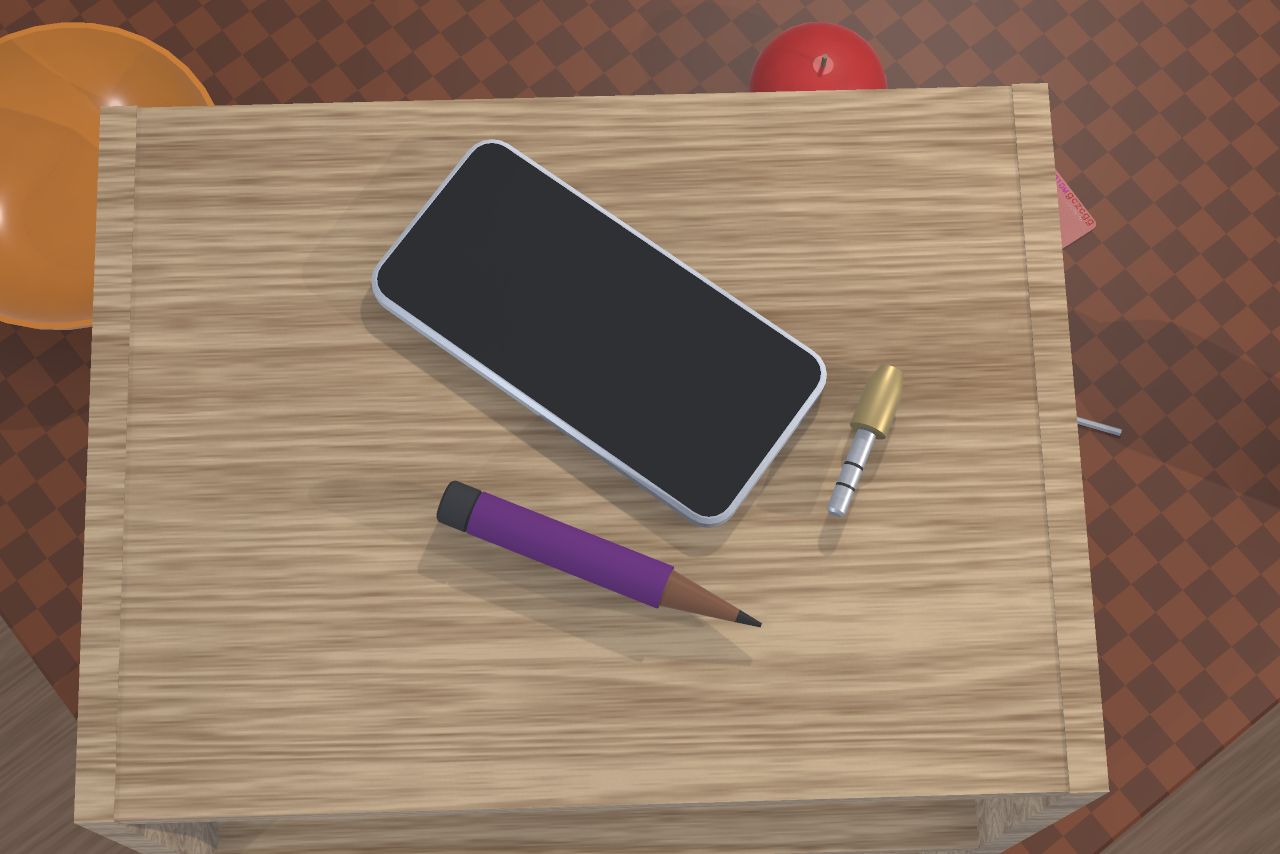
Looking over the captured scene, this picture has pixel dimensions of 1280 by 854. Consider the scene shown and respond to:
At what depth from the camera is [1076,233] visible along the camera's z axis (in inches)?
46.02

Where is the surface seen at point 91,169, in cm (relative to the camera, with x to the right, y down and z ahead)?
(-28.4, -13.4, 117.1)

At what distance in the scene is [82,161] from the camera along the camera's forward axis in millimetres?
1172

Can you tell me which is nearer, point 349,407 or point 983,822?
point 349,407

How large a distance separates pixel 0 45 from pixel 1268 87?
657mm

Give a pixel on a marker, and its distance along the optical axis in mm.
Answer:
(579, 553), 711 mm

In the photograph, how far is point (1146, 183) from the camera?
1.18m

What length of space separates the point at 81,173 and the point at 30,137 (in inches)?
1.27

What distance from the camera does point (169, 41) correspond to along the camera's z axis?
119.5 cm

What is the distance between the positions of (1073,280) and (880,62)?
0.15 meters

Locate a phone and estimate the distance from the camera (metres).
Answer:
(600, 332), 0.738 metres

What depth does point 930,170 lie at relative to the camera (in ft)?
2.50

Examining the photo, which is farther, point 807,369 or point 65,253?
point 65,253

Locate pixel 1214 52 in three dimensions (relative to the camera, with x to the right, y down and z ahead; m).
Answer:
(0.305, -0.199, 1.199)

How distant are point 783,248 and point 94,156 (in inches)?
21.22

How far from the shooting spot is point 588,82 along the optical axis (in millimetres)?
1191

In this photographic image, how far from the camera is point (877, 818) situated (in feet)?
2.92

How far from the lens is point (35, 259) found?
1.16 metres
